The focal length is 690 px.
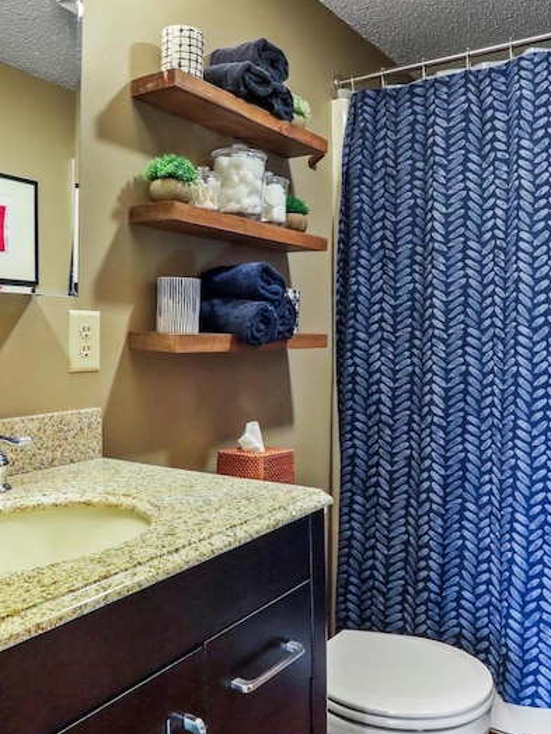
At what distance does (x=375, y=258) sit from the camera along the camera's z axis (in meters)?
2.18

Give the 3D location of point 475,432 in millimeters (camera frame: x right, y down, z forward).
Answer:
(585, 188, 2016)

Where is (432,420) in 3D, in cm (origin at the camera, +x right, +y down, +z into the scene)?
(47, 16, 208)

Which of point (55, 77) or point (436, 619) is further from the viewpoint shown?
point (436, 619)

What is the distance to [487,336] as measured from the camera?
1988mm

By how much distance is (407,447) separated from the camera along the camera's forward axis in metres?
2.13

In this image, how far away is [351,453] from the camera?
2.24 metres

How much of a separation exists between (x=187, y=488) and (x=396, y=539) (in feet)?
3.82

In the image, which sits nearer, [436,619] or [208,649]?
[208,649]

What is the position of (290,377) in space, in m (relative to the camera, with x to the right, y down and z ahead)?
(0.05, 0.03, 2.09)

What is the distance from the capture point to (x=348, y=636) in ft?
5.96

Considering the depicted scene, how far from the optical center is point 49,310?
1.35m

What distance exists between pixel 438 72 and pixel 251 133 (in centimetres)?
123

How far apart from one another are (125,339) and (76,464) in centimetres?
29

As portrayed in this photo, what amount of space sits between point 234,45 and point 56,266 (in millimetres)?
884

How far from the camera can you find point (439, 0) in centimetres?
211

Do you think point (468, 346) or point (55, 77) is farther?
point (468, 346)

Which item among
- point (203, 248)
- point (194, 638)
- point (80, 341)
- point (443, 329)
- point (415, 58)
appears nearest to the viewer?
point (194, 638)

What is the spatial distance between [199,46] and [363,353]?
3.46ft

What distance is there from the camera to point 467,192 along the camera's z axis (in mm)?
2011

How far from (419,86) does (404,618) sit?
1631 millimetres

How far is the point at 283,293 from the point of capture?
1.67 m

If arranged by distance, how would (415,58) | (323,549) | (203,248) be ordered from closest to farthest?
(323,549), (203,248), (415,58)
